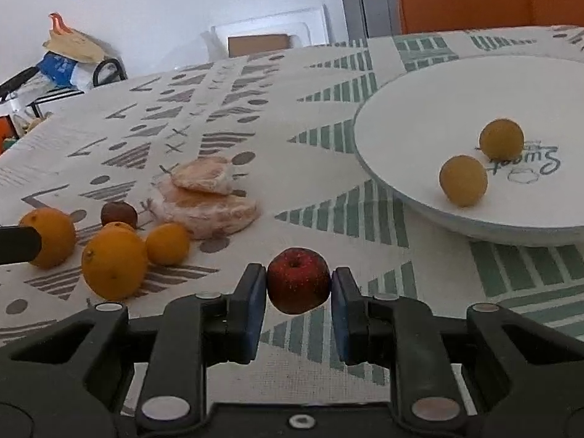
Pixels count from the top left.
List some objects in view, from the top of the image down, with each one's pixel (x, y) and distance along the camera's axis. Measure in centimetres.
- brown cardboard box: [246, 45], 175.1 cm
- blue plastic bag: [60, 69], 170.3 cm
- yellow-brown round fruit: [502, 139], 25.1 cm
- peeled citrus segment: [214, 174], 27.5 cm
- yellow-brown round fruit: [464, 180], 22.5 cm
- peeled citrus segment: [204, 215], 25.9 cm
- orange fruit: [57, 231], 26.9 cm
- orange fruit: [168, 244], 24.2 cm
- orange fruit: [115, 261], 21.9 cm

